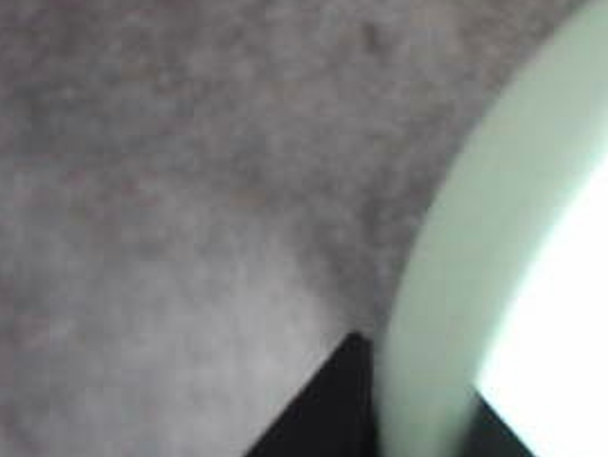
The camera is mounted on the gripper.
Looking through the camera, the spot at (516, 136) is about 0.132 m away.
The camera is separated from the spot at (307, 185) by 0.142 m.
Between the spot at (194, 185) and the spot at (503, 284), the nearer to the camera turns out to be the spot at (503, 284).
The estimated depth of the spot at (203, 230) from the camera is 0.142 m.
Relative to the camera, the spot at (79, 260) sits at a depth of 0.141 m.
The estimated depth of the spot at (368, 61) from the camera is 0.138 m.
